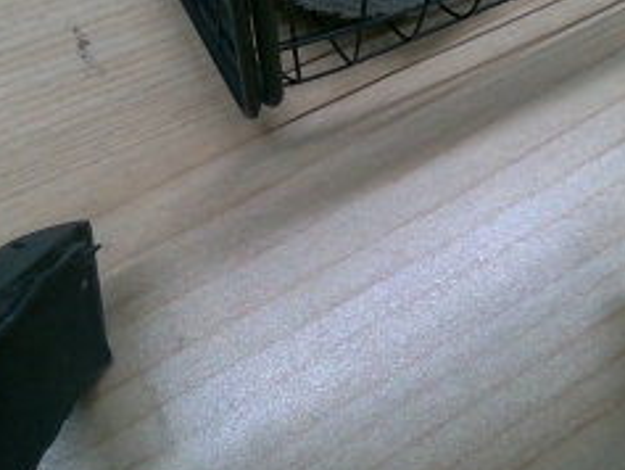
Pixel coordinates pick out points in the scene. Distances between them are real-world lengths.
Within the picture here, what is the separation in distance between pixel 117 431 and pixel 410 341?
0.163 feet

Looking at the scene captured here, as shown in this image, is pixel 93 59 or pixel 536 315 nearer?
pixel 536 315

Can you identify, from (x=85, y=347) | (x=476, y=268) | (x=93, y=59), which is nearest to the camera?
(x=85, y=347)

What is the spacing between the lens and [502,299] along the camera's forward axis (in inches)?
3.94

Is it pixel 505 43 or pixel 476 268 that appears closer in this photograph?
pixel 476 268

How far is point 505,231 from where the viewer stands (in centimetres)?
10.5

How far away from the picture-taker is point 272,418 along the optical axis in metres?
0.093

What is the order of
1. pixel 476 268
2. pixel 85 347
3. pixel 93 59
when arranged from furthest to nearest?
pixel 93 59, pixel 476 268, pixel 85 347

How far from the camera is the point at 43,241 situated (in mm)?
74

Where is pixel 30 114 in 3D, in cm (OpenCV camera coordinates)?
(-5.8, -2.5, 11.8)

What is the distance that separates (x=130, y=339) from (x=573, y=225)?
82 millimetres

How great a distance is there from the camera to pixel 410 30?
0.126 m

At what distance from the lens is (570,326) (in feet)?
0.321

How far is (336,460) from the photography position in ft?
0.296

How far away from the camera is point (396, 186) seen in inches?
4.31

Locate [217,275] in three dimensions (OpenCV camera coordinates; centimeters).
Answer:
(-1.7, 0.7, 10.3)

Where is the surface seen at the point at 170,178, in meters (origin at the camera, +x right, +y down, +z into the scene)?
(-0.028, -0.011, 0.111)

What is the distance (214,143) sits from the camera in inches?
4.49

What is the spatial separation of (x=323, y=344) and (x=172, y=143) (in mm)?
50

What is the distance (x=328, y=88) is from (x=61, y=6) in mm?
66

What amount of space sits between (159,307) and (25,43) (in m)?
0.071

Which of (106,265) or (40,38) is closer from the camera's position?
(106,265)

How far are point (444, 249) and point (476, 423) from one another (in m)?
0.030
